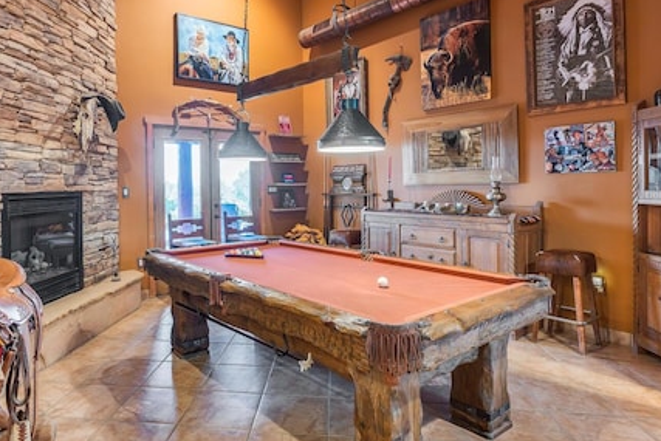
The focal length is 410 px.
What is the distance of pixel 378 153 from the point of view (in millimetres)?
5730

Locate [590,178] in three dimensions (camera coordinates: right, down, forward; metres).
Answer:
(2.30, -0.41, 4.10)

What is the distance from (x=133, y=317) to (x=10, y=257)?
1.58 m

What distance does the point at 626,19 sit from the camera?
149 inches

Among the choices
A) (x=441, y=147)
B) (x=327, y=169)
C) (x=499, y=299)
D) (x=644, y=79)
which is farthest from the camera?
(x=327, y=169)

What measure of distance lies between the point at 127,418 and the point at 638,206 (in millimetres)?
4164

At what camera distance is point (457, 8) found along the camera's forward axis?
15.5 feet

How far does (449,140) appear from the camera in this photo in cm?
494

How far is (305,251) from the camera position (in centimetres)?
374

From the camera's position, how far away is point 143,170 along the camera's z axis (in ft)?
16.4

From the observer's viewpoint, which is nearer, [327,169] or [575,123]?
[575,123]

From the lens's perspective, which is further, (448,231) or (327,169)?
(327,169)

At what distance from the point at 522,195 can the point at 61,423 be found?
440cm

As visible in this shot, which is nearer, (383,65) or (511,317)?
(511,317)

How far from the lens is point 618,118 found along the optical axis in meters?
3.91

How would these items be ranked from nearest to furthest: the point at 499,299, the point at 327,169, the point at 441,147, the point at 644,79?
the point at 499,299 → the point at 644,79 → the point at 441,147 → the point at 327,169

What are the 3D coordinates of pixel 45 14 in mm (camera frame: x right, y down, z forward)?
(-2622, -1893, 3283)

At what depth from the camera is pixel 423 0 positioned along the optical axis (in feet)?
15.8

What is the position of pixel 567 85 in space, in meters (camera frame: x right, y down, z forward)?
(2.16, -1.28, 4.11)

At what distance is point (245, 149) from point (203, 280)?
4.87ft

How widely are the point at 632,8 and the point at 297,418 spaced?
4.23 metres

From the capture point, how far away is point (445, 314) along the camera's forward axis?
196cm

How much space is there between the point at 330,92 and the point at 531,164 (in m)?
3.07
